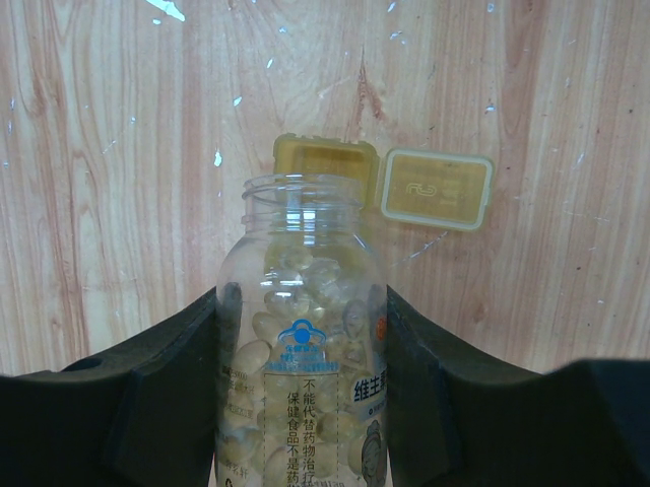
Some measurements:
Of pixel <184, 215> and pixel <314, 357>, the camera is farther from pixel <184, 215>.
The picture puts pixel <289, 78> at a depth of 167 millimeters.
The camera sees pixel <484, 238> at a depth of 180 millimeters.
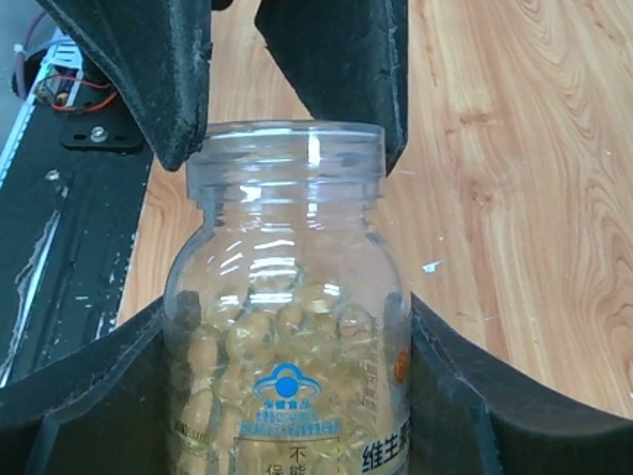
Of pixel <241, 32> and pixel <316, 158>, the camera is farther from pixel <241, 32>.
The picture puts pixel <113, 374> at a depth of 90 millimeters.
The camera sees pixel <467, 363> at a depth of 93 millimeters.
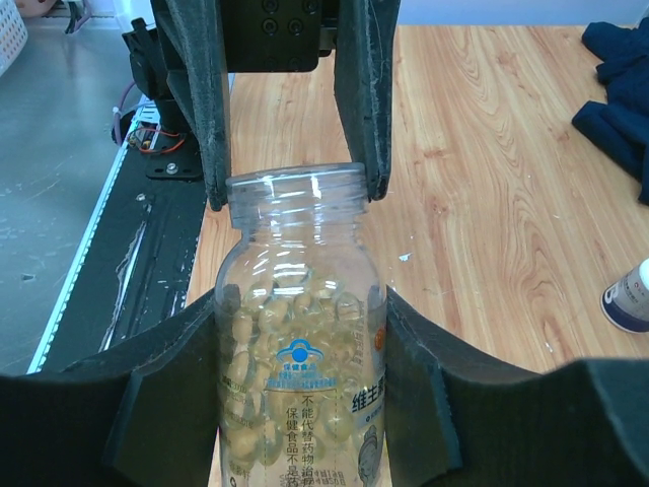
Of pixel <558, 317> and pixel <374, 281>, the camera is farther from pixel <558, 317>.
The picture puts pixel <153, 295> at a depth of 397 millimeters.
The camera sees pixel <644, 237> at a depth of 438 millimeters.
